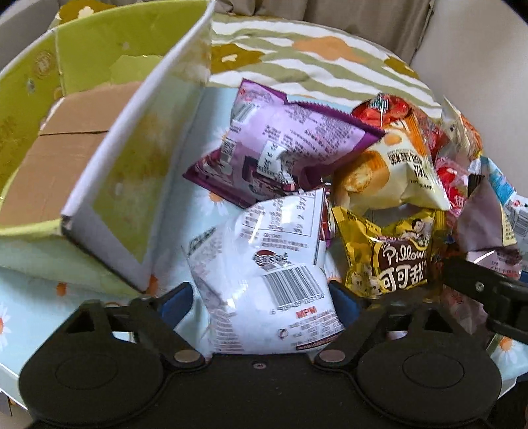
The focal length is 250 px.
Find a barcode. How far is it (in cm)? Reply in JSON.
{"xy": [292, 285], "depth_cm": 11.7}
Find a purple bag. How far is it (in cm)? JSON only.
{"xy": [277, 149], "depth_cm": 14.7}
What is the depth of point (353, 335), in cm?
6.9
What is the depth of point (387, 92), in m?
0.659
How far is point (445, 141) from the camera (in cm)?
22.2
